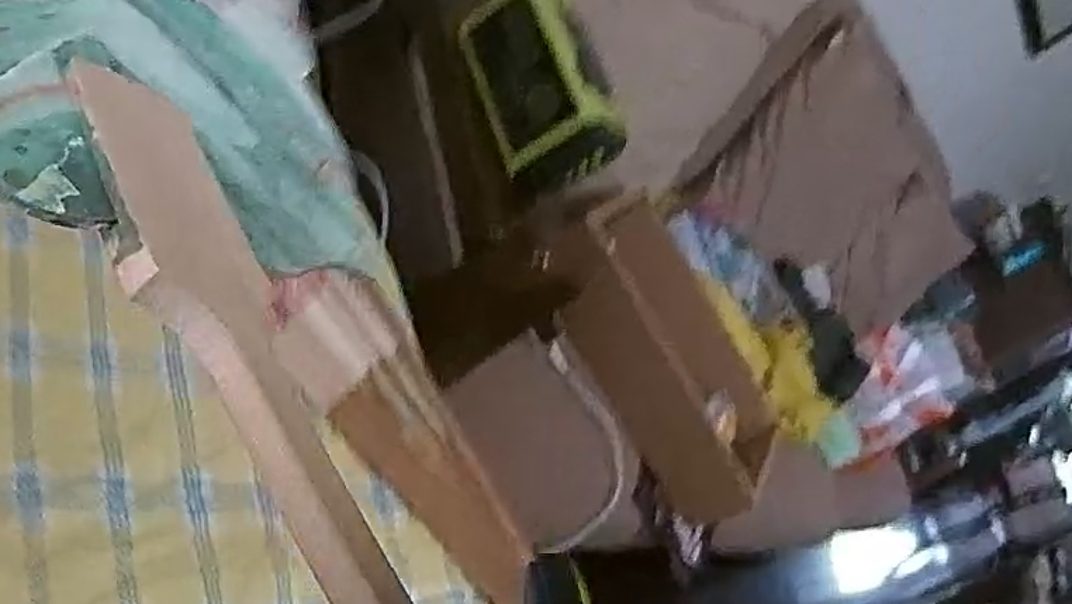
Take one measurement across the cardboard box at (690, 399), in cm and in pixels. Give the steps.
Real size: about 35.1 cm
Edges: (579, 226), (754, 499)
Size in the image = sqrt((754 - 579)^2 + (499 - 226)^2) = 324 px
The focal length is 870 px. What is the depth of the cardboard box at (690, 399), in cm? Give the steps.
Depth = focal length * real size / size in the image = 870 * 35.1 / 324 = 94.2 cm
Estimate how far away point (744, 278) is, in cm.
117.5
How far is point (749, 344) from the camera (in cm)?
112.7
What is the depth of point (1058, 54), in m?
1.787
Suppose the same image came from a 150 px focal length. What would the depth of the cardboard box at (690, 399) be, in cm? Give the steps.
Depth = focal length * real size / size in the image = 150 * 35.1 / 324 = 16.2 cm
